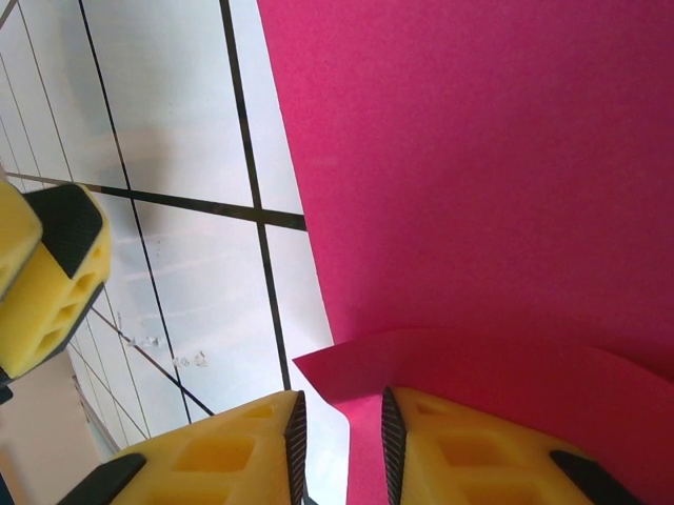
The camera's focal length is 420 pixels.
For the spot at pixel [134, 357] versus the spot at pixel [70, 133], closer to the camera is the spot at pixel [70, 133].
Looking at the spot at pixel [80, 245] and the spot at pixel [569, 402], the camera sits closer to the spot at pixel [569, 402].
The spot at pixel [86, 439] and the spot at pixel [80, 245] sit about 648 mm from each other.
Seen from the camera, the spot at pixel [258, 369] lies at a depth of 141 mm.
